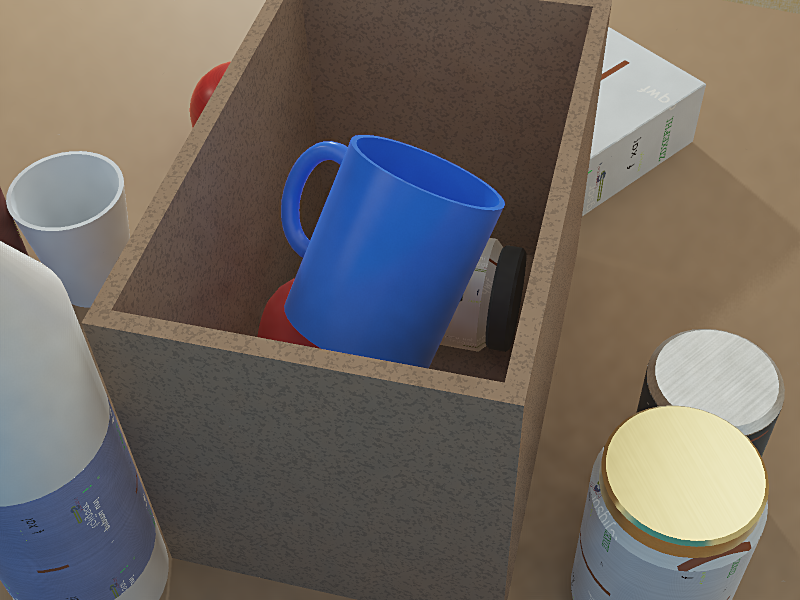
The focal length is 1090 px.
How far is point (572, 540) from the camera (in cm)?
65.4
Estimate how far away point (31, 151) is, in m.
0.901
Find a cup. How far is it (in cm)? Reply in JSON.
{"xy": [68, 203], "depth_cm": 78.4}
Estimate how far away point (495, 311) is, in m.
0.694
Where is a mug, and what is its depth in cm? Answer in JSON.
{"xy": [385, 248], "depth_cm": 52.1}
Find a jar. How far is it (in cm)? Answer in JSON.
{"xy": [671, 509], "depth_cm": 51.6}
